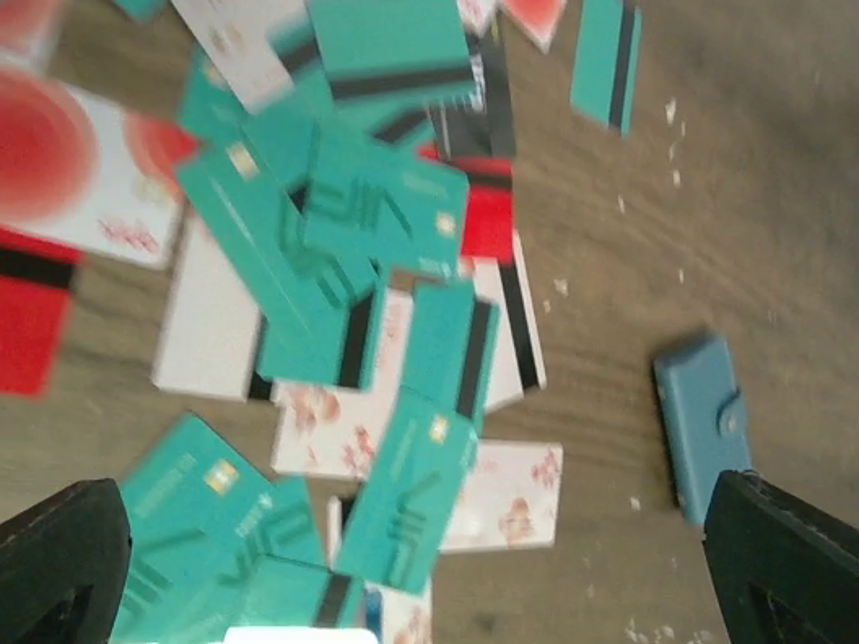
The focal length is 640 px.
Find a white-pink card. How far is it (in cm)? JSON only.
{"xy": [7, 147], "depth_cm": 21.4}
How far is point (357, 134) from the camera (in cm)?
28.9
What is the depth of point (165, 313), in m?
0.24
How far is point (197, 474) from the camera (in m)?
0.25
